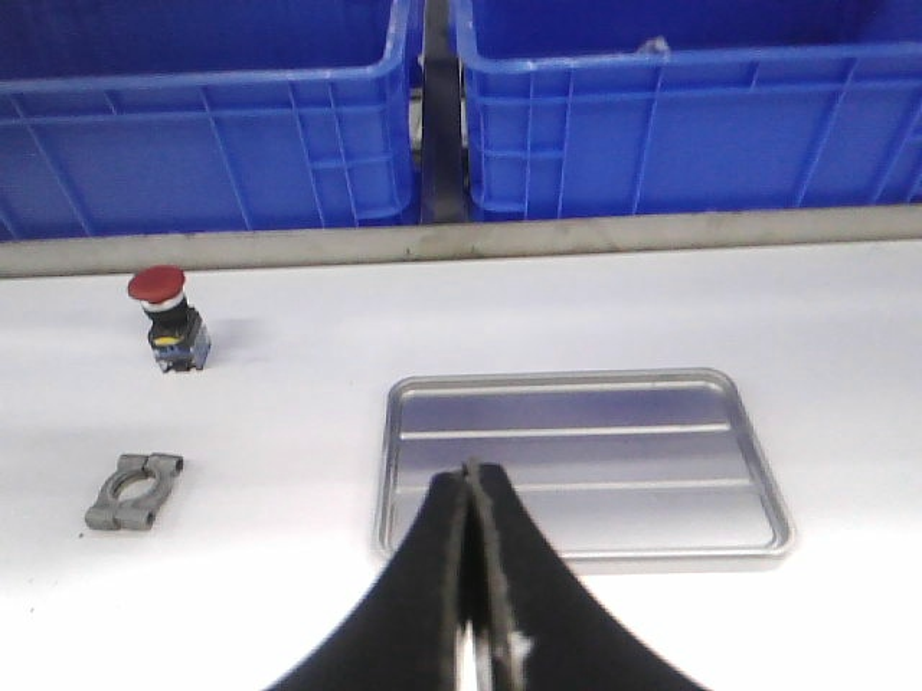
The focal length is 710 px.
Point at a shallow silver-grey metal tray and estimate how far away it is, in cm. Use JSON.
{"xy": [631, 467], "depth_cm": 43.8}
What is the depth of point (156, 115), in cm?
52.6
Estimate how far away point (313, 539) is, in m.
0.414
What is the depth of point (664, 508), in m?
0.414
